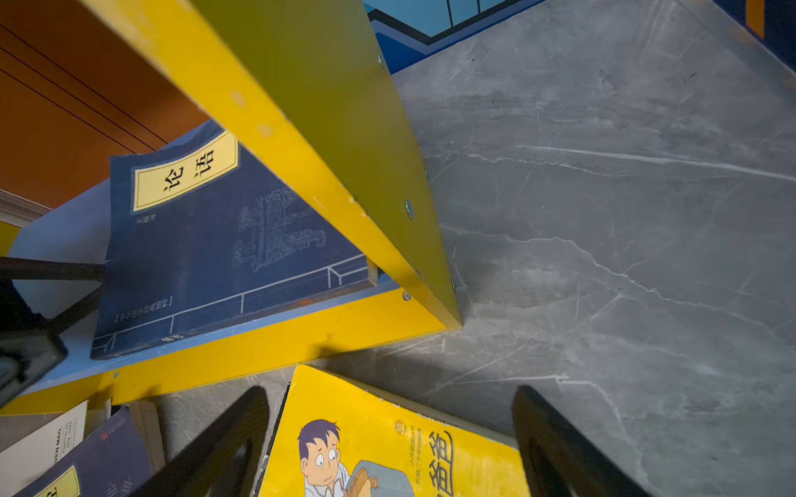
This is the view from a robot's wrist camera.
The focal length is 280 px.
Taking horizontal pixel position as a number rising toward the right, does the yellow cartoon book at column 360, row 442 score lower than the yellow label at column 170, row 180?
no
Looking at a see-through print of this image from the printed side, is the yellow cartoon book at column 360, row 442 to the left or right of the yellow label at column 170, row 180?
right
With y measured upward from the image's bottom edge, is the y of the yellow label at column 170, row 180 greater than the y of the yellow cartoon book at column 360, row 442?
yes
